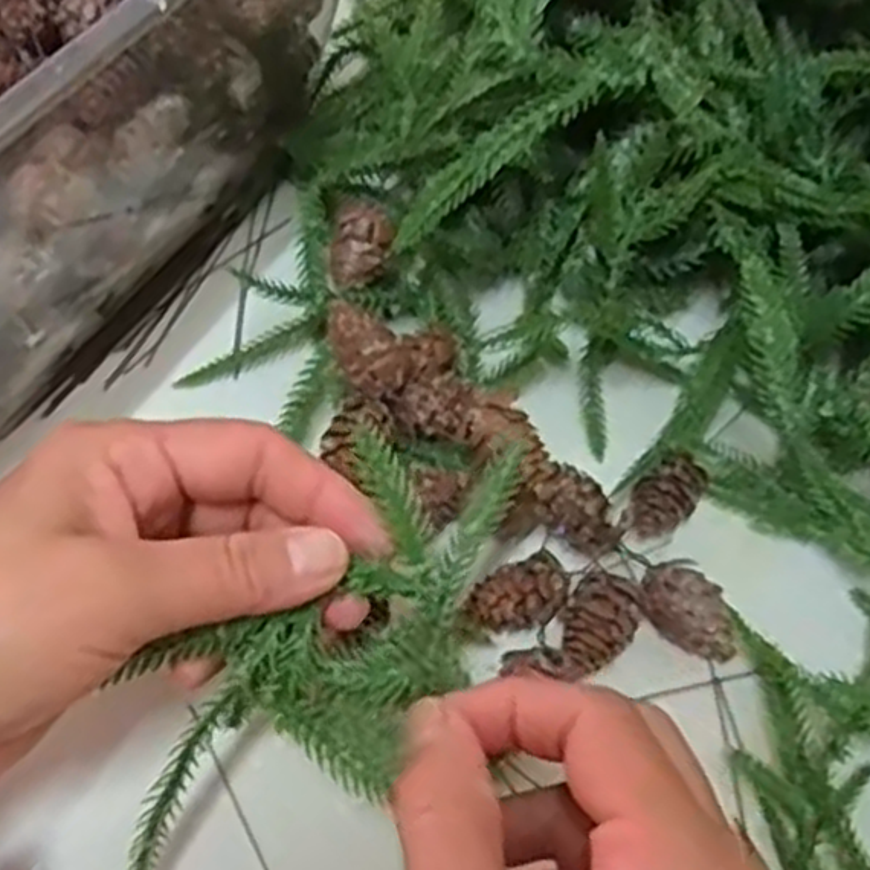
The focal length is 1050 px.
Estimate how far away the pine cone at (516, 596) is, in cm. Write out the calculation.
Endpoints: (464, 619), (569, 575)
Real size ~ 3.6 cm
Size in the image = sqrt((569 - 464)**2 + (619 - 575)**2) = 114 px
Depth = focal length * real size / size in the image = 1050 * 3.6 / 114 = 33.2 cm
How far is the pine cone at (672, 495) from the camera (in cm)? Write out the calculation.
Endpoints: (628, 530), (702, 467)
Real size ~ 3.3 cm
Size in the image = sqrt((702 - 628)**2 + (530 - 467)**2) = 97 px
Depth = focal length * real size / size in the image = 1050 * 3.3 / 97 = 35.7 cm
